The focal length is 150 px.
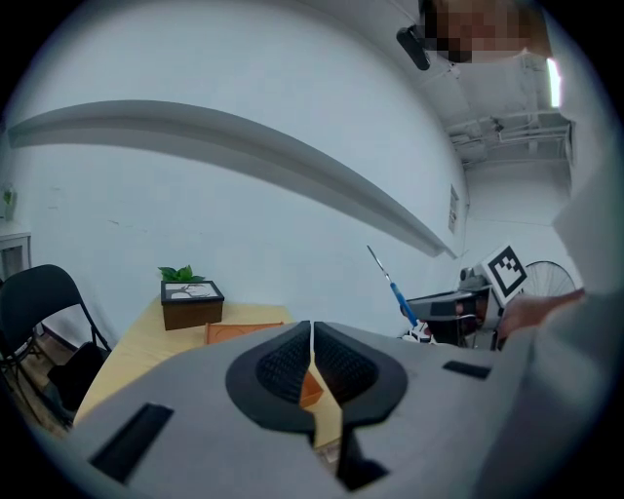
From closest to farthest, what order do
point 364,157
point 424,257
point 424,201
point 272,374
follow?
point 272,374, point 364,157, point 424,201, point 424,257

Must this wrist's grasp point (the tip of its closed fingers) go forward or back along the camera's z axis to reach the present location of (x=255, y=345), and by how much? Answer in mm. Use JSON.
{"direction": "back", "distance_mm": 42}

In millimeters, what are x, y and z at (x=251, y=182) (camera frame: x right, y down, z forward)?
(-285, -311, 621)

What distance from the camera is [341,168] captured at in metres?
0.670

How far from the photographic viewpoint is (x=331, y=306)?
923 millimetres

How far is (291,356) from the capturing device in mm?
76

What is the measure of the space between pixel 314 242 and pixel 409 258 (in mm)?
1032

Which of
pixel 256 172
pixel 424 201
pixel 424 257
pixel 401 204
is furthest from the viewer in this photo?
pixel 424 257

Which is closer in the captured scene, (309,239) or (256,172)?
(256,172)

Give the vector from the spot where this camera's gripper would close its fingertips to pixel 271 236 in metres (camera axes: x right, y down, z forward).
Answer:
(-0.208, -0.118, 0.591)

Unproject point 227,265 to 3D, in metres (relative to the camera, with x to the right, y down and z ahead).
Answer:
(-0.398, 0.076, 0.632)

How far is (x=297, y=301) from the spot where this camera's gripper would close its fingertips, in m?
0.751

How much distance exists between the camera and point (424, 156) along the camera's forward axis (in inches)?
40.22

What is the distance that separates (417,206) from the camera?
988 millimetres

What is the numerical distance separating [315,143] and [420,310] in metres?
0.695

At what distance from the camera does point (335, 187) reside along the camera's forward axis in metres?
0.809

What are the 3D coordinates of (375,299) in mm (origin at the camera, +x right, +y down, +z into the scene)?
(523, 416, 1125)

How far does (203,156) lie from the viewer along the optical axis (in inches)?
19.95

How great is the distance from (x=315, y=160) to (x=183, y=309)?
0.815 meters

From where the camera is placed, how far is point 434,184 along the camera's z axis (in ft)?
3.721

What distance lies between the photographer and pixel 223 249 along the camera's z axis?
61.5cm

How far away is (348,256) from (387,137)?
85.0 centimetres

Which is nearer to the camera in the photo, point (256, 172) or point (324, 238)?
point (256, 172)

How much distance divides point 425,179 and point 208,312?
5.636 ft

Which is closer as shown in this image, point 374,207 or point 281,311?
point 281,311

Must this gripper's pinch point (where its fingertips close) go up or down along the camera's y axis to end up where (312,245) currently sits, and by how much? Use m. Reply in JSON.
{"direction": "up", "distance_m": 0.077}

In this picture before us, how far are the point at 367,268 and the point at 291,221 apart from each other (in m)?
0.638
